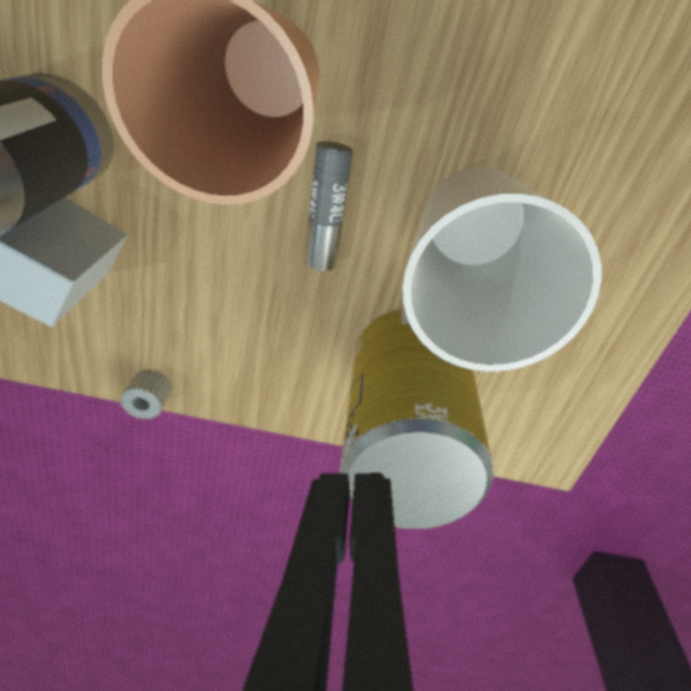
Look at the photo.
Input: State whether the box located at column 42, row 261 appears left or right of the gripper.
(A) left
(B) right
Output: A
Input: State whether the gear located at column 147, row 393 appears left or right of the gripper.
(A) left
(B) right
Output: A
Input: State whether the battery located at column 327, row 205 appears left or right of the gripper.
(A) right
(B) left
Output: B
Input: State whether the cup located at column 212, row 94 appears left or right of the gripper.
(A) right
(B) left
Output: B
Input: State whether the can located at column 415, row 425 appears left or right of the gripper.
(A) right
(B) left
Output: A
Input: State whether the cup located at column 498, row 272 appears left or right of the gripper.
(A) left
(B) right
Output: B
